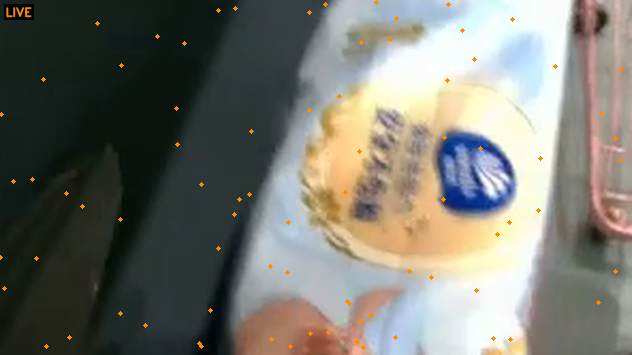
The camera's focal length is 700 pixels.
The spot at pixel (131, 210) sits 11.6 in from the camera.
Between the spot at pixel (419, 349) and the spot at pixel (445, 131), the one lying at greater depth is the spot at pixel (445, 131).
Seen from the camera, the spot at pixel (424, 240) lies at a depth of 6.0 in.
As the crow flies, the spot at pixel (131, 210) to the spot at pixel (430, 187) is 6.8 in.
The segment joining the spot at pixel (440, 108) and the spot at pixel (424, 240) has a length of 1.3 in.
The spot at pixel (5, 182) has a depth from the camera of 12.2 in.
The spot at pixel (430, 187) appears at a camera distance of 6.2 in.
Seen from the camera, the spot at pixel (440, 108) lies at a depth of 6.5 in.
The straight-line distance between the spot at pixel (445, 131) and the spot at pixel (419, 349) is 2.0 in.
